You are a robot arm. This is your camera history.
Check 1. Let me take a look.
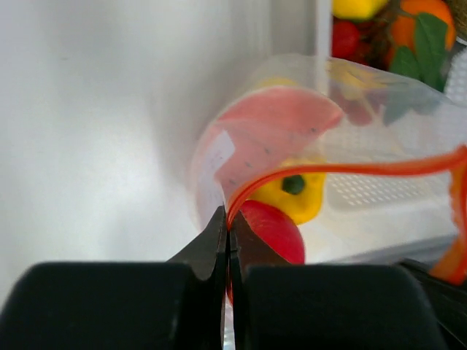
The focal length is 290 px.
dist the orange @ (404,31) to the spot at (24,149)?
Approx. 43.4 cm.
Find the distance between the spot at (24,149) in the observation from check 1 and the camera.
Approx. 33.8 cm.
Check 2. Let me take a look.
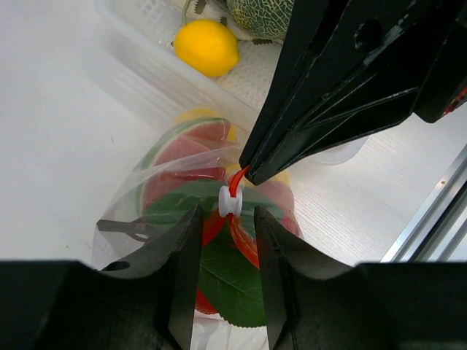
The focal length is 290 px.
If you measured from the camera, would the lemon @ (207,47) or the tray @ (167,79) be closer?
The lemon.
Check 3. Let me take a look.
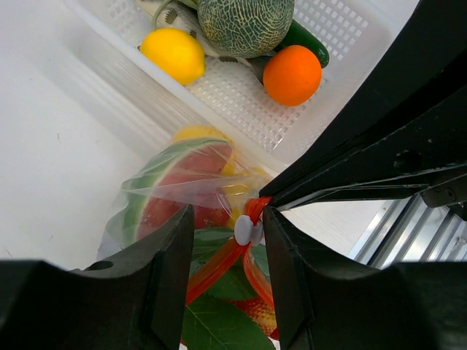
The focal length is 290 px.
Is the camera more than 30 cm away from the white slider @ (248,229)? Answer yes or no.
No.
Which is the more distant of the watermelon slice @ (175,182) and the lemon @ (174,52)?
The lemon.
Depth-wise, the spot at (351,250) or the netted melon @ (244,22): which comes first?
The netted melon @ (244,22).
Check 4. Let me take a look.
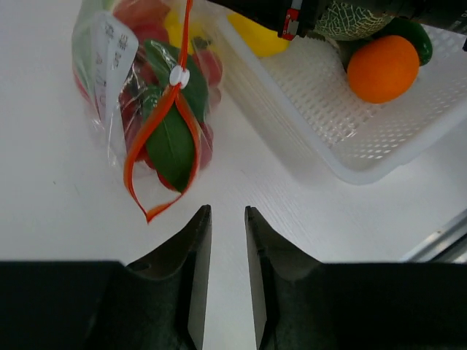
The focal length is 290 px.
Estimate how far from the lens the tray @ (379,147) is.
Approx. 31.4 cm.
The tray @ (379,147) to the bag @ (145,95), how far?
Approx. 25.1 cm.
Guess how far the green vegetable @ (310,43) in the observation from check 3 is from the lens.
Approx. 38.8 cm.
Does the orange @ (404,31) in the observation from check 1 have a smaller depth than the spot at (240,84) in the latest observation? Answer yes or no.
Yes.
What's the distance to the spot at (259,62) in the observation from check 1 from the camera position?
Approx. 36.6 cm.
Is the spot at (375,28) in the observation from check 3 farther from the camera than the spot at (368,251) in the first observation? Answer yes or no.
No.
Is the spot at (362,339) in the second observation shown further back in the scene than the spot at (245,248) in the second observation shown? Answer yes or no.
No.
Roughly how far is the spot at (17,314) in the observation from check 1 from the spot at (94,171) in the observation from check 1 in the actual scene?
Approx. 36.7 cm.
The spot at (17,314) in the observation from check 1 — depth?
Approx. 3.1 cm.
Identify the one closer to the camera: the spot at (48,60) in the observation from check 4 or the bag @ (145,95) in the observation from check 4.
The bag @ (145,95) in the observation from check 4.
